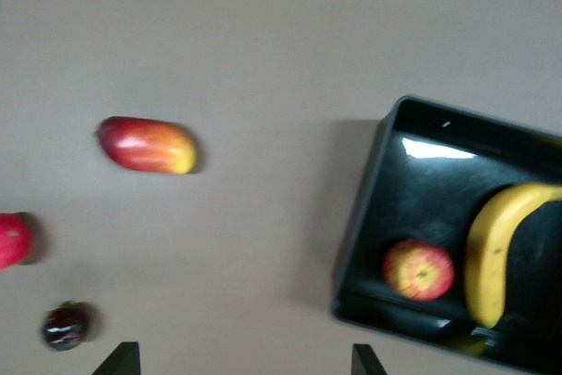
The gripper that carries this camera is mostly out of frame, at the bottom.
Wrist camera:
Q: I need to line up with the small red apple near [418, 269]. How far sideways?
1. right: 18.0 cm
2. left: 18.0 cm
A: 1. right: 18.0 cm
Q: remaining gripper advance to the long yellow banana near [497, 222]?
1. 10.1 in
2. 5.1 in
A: 1. 10.1 in
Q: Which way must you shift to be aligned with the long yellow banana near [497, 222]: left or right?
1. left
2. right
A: 2. right
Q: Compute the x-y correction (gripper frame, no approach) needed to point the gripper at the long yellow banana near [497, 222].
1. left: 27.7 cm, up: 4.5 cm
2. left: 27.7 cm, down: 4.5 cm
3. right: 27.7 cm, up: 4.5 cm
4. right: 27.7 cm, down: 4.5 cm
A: 3. right: 27.7 cm, up: 4.5 cm
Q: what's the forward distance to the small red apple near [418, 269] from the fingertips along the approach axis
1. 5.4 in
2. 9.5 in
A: 2. 9.5 in
